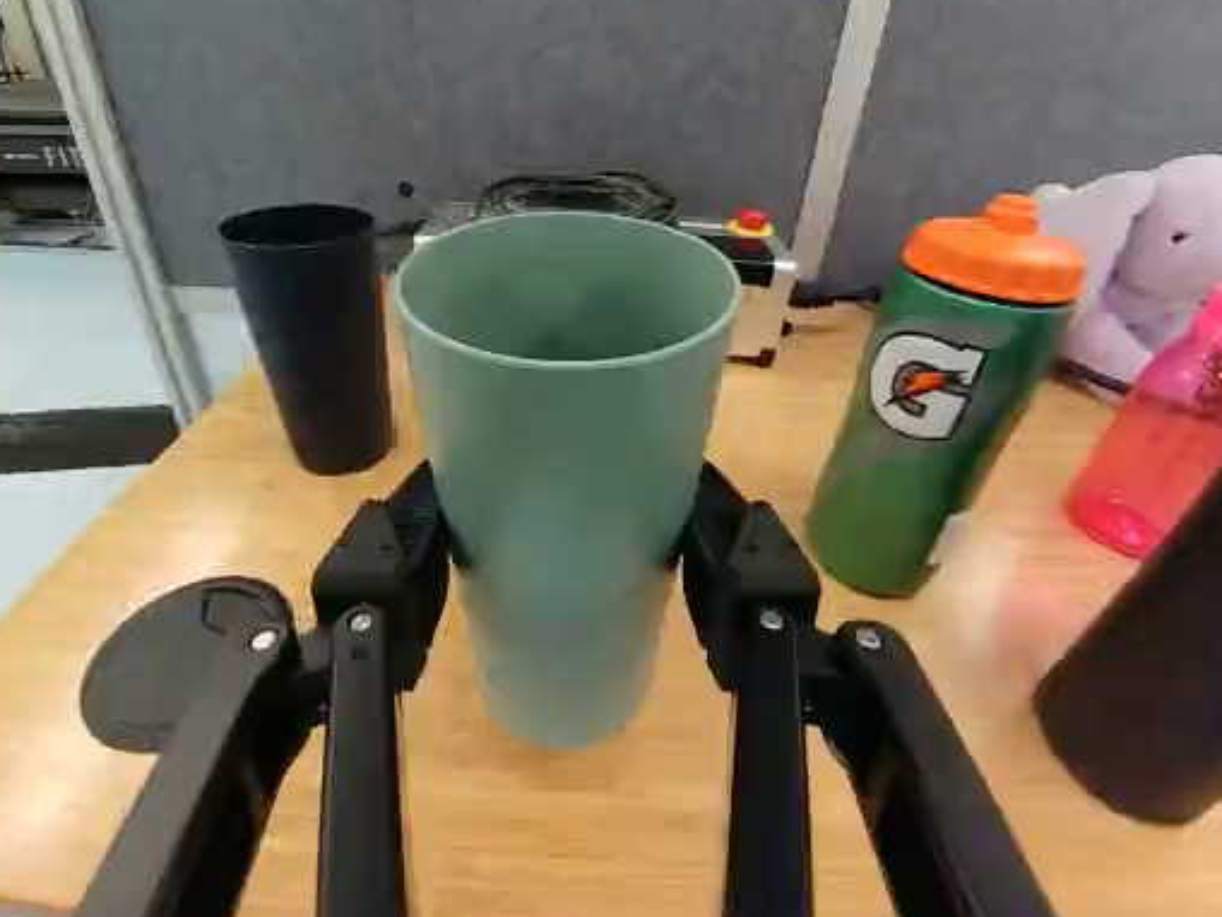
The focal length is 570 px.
If a cursor that belongs on the round dark inset sat on the green cup seen at (566,333) instead, which way would it be off, left or right? Right.
Looking at this photo's reflection in a mirror, which side of the picture is the round dark inset on, right or left? Right.
If the image's left-right axis were reversed, which side of the green cup seen at (566,333) would the black cup seen at (304,261) be on: left or right? Right.
